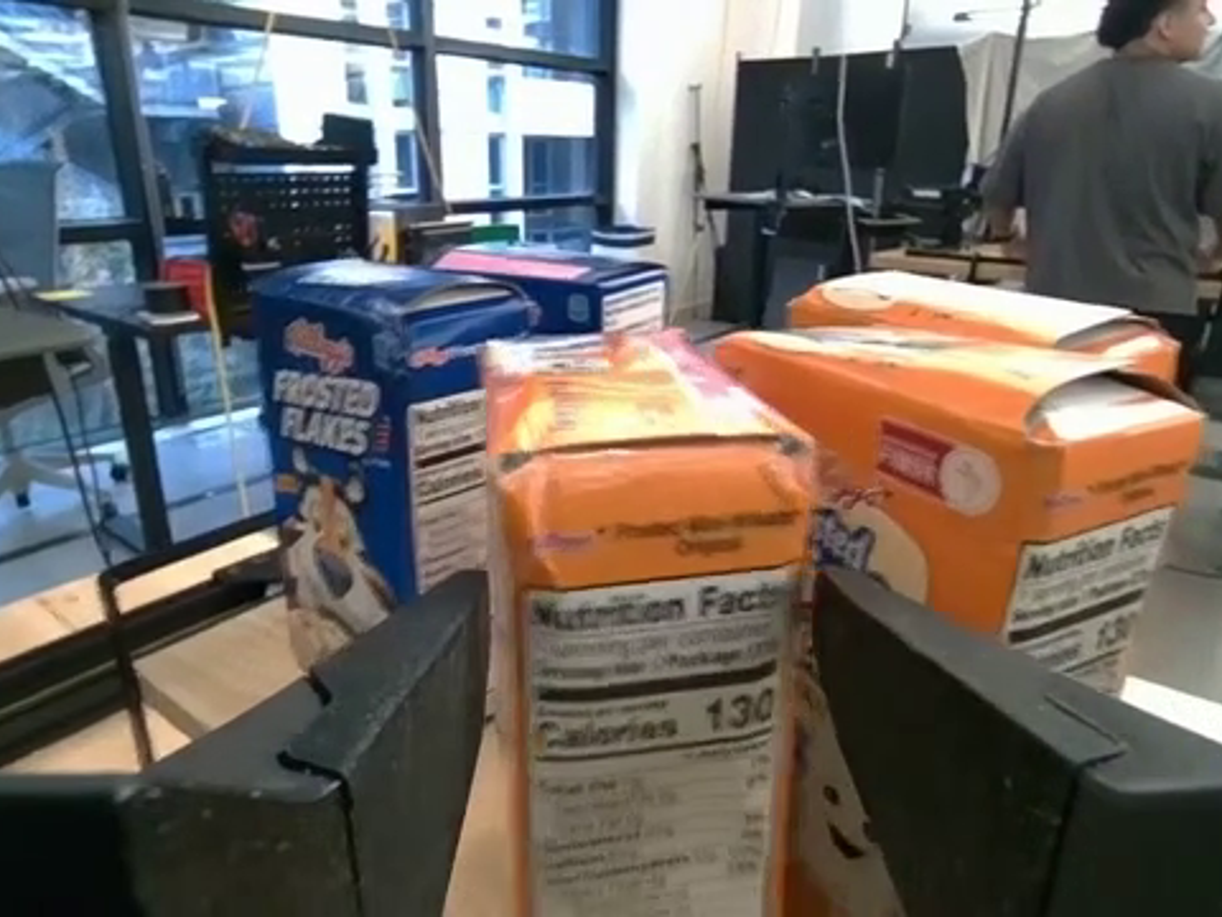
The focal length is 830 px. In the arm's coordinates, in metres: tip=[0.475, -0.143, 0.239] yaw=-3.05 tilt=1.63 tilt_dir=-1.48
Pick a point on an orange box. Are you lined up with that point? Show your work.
Orange box: pixel (650, 469)
Where the gripper would land if it went straight down: (664, 598)
Gap right in the image ≈ -0.003 m
Gap up in the image ≈ -0.009 m, ignoring height (the point only appears above the landing spot because of the viewpoint)
Image right, in the arm's axes = (cos(yaw), sin(yaw)) = (cos(-3.05), sin(-3.05)) = (-0.996, -0.091)
Image up, in the arm's axes = (-sin(yaw), cos(yaw)) = (0.091, -0.996)
Move = gap right × image right + gap up × image up = -0.003 × (-0.996, -0.091) + (-0.009) × (0.091, -0.996) = (0.002, 0.009) m
Target = tip + move = (0.475, -0.143) + (0.002, 0.009) = (0.477, -0.134) m
Length of the move = √(0.002² + 0.009²) = 0.009 m
Lined up (within 0.02 m)? 0.009 < 0.02, so yes
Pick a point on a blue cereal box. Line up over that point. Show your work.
Blue cereal box: pixel (599, 294)
Where the gripper would land if it went straight down: (664, 598)
Gap right in the image ≈ -0.006 m
Gap up in the image ≈ 0.142 m
Image right, in the arm's axes = (cos(yaw), sin(yaw)) = (cos(-3.05), sin(-3.05)) = (-0.996, -0.091)
Image up, in the arm's axes = (-sin(yaw), cos(yaw)) = (0.091, -0.996)
Move = gap right × image right + gap up × image up = -0.006 × (-0.996, -0.091) + 0.142 × (0.091, -0.996) = (0.019, -0.141) m
Target = tip + move = (0.475, -0.143) + (0.019, -0.141) = (0.494, -0.284) m
Length of the move = √(0.019² + (-0.141)²) = 0.142 m
Lined up before the move (within 0.02 m)? 0.142 ≥ 0.02, so no
